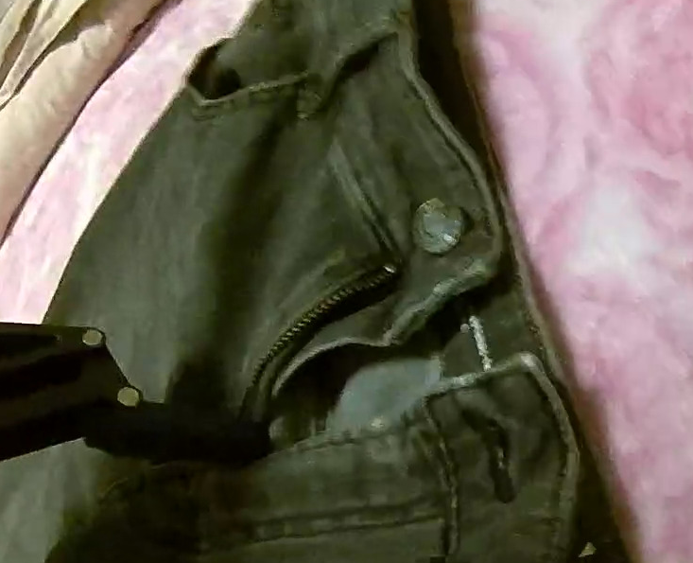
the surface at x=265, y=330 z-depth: 10 inches
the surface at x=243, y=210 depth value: 11 inches
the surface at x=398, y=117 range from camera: 10 inches
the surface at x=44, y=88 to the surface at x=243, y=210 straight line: 20 inches
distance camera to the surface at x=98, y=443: 9 inches
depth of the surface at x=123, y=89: 24 inches
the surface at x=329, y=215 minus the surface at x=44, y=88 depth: -16 inches
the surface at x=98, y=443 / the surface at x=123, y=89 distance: 19 inches
